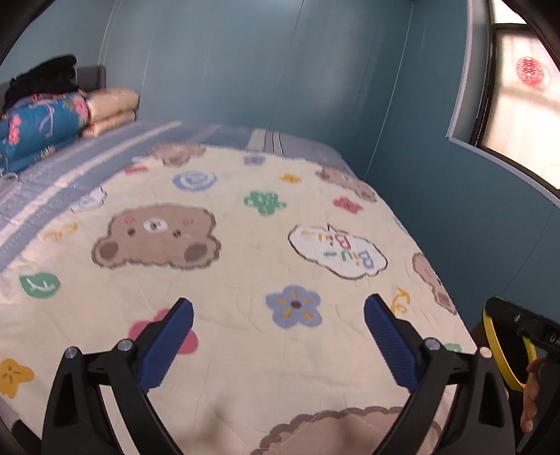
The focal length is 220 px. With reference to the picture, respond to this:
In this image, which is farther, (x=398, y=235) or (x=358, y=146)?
(x=358, y=146)

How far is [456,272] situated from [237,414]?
0.92 m

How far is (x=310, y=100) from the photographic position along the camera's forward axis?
147.1 cm

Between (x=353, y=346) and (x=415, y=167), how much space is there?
120.6 centimetres

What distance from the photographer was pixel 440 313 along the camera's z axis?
0.955ft

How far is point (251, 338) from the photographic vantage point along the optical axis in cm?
22.8

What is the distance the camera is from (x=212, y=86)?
4.641 feet

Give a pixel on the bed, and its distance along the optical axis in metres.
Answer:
(225,217), 0.421 metres

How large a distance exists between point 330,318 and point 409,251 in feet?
0.98

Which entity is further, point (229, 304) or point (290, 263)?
point (290, 263)

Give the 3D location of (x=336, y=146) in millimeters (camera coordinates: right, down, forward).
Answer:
(453, -657, 1658)

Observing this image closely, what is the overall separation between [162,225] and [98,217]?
0.15 meters

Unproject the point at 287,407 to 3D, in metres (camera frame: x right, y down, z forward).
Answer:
(0.008, 0.173, 0.159)

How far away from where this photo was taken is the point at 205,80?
4.540ft

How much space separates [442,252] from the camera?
77.3 centimetres

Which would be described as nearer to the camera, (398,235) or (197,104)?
(398,235)

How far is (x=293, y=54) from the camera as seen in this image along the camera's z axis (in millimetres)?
1269

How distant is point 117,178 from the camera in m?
0.46
